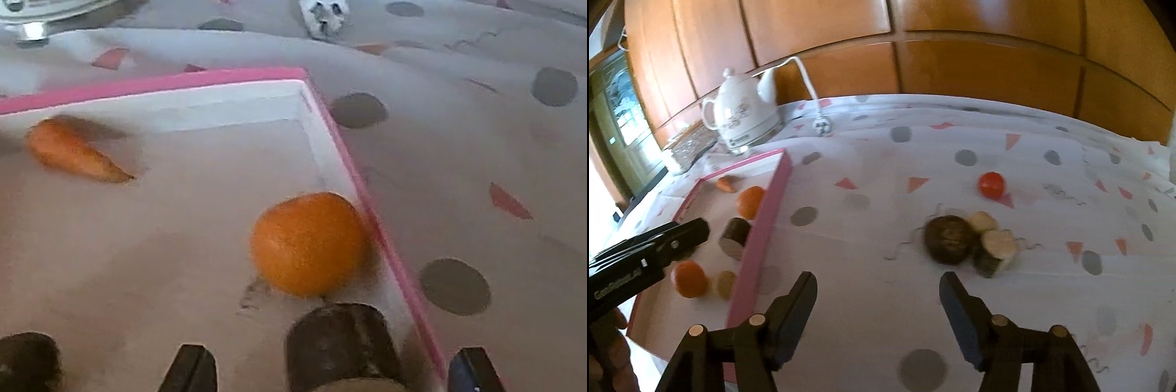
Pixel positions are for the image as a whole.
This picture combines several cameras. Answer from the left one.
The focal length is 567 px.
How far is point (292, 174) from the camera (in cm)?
26.3
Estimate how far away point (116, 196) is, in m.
0.242
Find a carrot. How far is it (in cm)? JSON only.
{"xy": [77, 147], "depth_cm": 24.4}
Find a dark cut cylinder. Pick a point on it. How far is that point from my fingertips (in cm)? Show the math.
Where the fingertips would meet: at (328, 354), depth ≈ 13.1 cm
Dark cut cylinder: at (346, 366), depth ≈ 15.5 cm
Ahead = object depth − fingertip depth = 15.5 − 13.1 = 2.4 cm
Right of the fingertips ≈ 0.5 cm
Down from the fingertips ≈ 1.0 cm
Straight-line distance = √(ahead² + right² + down²) = √(2.4² + 0.5² + 1.0²) = 2.6 cm
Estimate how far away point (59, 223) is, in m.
0.227
